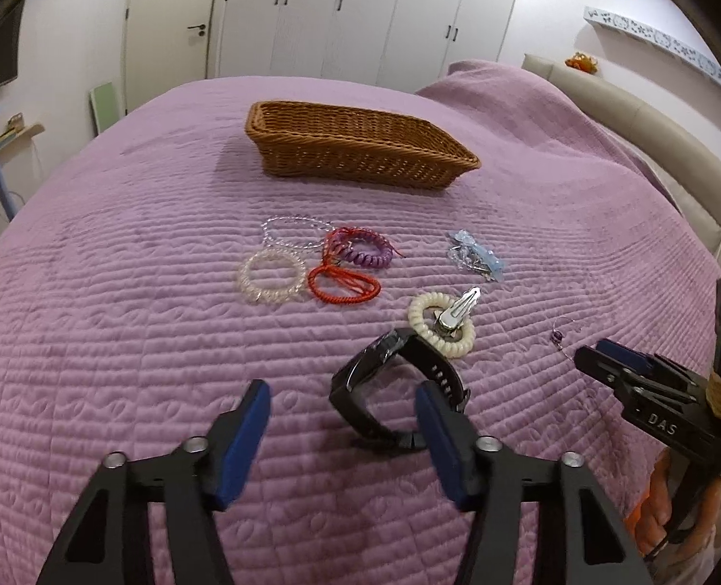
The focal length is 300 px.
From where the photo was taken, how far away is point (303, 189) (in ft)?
0.99

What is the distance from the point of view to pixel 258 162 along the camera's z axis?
0.33 metres

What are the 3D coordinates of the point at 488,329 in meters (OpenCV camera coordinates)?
(0.101, 0.028, 0.219)

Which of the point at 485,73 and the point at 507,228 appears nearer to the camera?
the point at 507,228

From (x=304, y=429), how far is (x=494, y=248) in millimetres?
275

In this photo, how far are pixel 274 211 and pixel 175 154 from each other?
0.22 m

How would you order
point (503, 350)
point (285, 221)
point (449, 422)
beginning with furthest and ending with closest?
point (285, 221) → point (503, 350) → point (449, 422)

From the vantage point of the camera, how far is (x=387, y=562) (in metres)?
0.10

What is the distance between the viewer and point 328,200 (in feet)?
0.97

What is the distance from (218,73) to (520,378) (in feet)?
7.53

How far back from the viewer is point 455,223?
32.4 centimetres

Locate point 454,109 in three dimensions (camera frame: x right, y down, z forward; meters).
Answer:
(0.476, -0.915, 1.238)

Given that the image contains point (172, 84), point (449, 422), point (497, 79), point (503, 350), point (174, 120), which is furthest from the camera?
point (172, 84)

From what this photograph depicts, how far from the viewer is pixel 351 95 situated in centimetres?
86.8

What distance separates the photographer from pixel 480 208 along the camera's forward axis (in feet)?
1.24

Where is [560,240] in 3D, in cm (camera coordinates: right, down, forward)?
(31.7, -8.6, 39.1)

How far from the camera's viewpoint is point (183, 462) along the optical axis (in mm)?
60

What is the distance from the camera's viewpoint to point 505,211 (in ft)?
1.30

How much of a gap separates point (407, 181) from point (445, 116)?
0.87 meters

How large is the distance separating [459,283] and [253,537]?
0.24 meters

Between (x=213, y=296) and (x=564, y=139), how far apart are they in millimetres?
1310

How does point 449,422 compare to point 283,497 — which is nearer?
point 449,422

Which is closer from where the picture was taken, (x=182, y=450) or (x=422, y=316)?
(x=182, y=450)
